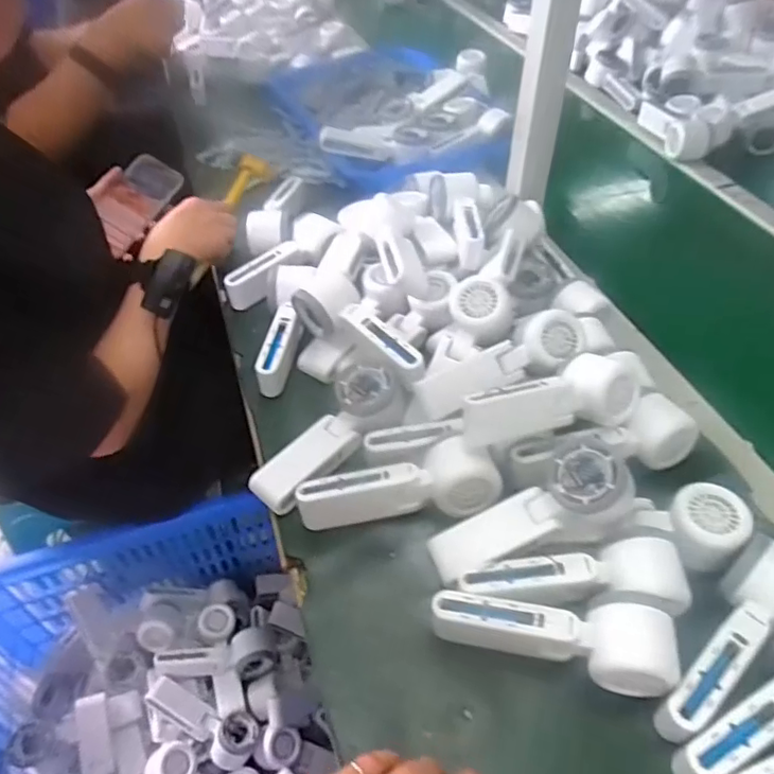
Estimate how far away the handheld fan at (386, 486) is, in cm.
50.8
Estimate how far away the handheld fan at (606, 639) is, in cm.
44.2
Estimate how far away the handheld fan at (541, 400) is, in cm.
52.1
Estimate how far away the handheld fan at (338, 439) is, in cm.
55.7
